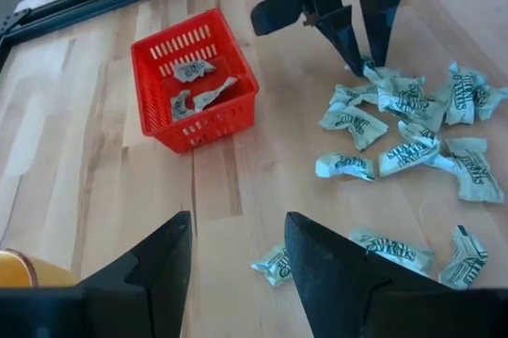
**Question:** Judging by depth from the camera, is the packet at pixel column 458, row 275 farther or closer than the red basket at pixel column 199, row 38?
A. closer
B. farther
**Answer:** A. closer

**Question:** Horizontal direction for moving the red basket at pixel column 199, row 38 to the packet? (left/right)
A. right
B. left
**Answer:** A. right

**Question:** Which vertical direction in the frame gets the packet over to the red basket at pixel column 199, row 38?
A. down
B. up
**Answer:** B. up

